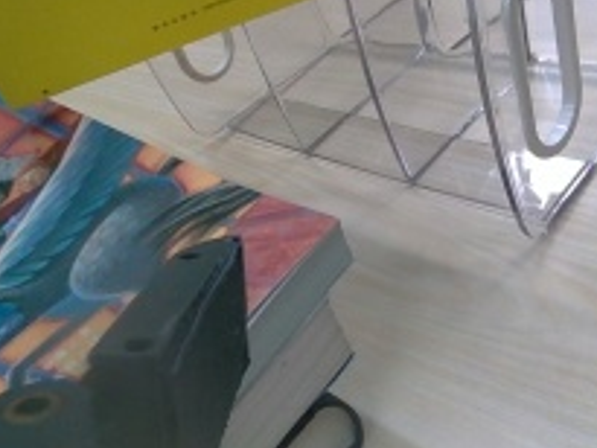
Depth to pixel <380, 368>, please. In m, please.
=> approximately 0.247 m
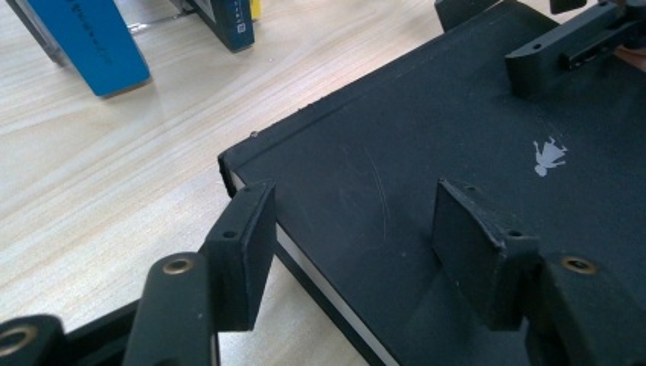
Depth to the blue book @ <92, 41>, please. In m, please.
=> approximately 0.147 m
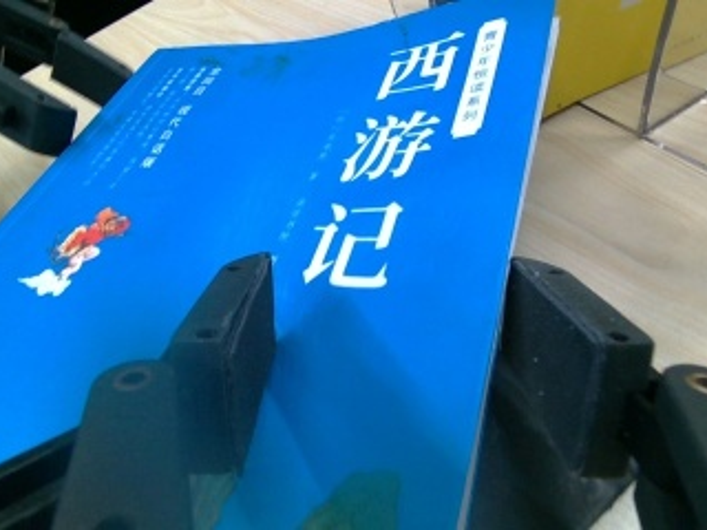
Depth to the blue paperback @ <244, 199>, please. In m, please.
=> approximately 0.148 m
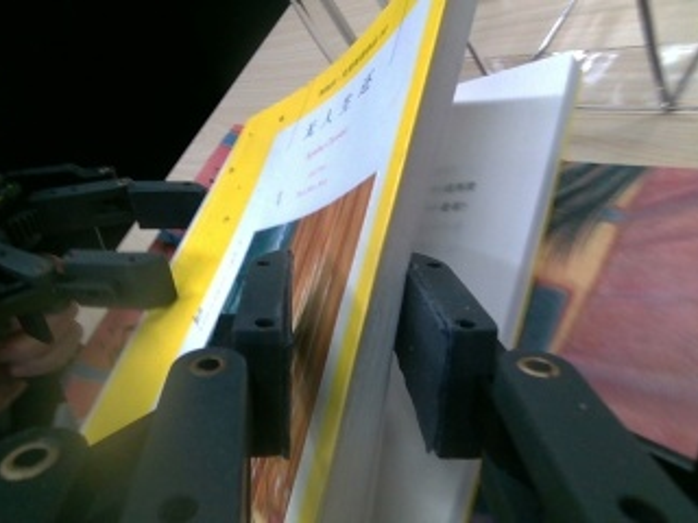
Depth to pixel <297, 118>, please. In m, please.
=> approximately 0.175 m
